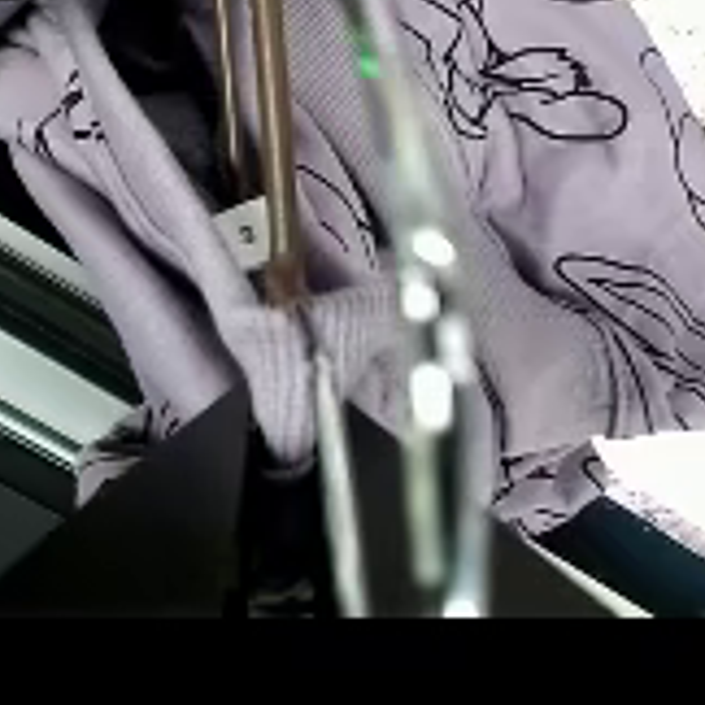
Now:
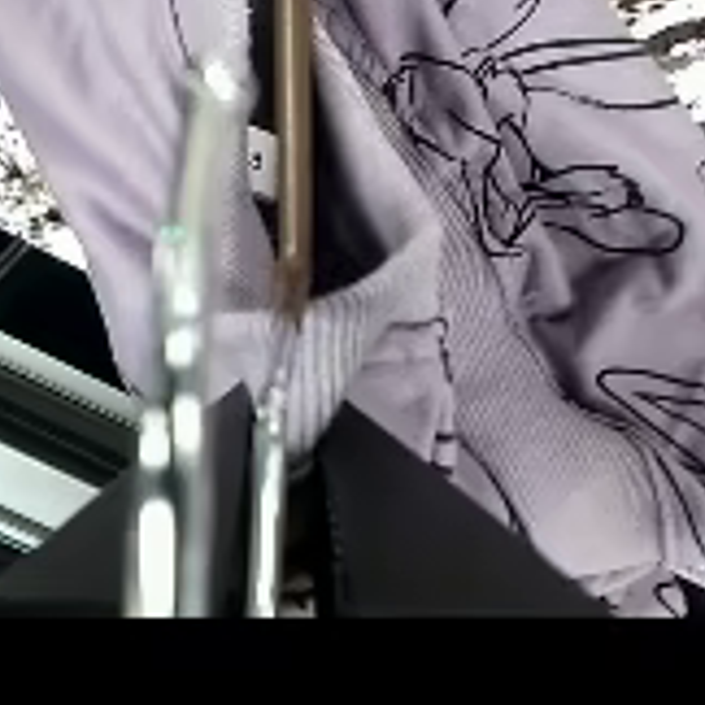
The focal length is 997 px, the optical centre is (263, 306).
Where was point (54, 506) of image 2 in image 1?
[10, 377]
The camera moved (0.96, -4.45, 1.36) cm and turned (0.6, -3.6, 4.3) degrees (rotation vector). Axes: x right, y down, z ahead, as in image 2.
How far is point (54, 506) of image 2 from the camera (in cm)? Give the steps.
Match in image 1: (10, 377)
Lens distortion: small
Corrected for the turn = (10, 377) rotated by (-0.6, 3.6, -4.3) degrees = (82, 403)
Shift in y = 403 − 506 = -103 px
Pixels from centre = 403 − 306 = 97 px
Depth = (focal length × move down − pixels from centre × move ahead) / shift = (997 × (-4.45) − 97 × 1.36) / (-103) = (-4436.65 − 131.92) / (-103) = -4568.57 / (-103) = 44.4 cm
